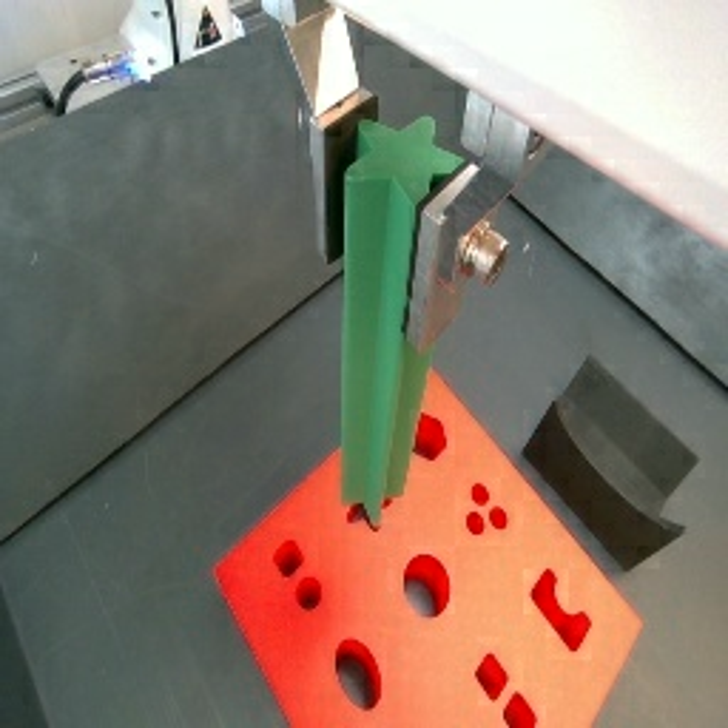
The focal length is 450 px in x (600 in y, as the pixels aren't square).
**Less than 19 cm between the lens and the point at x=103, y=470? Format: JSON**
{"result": false}

